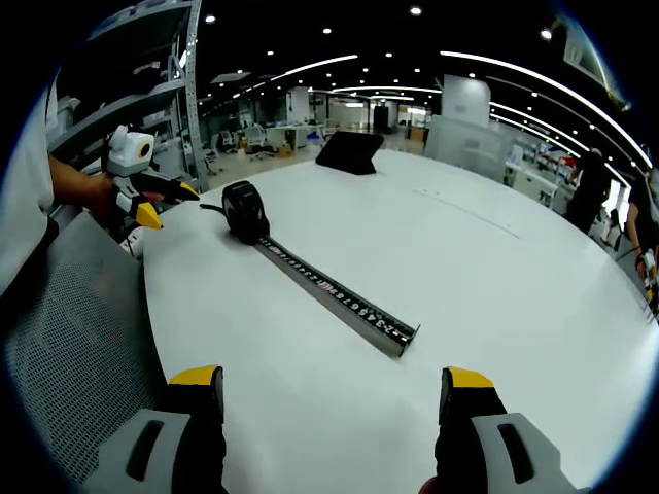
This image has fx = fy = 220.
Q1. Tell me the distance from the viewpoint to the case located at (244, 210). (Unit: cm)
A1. 27.8 cm or so.

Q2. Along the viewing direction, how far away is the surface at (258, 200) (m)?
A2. Its depth is about 0.285 m.

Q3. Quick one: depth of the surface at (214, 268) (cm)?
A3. Its depth is about 26.3 cm.

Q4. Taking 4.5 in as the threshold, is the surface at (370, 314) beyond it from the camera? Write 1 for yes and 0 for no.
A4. 1

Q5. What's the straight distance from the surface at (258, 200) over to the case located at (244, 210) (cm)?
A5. Roughly 2.5 cm in a straight line.

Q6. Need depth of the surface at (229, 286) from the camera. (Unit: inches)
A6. Estimated at 9.3 in.

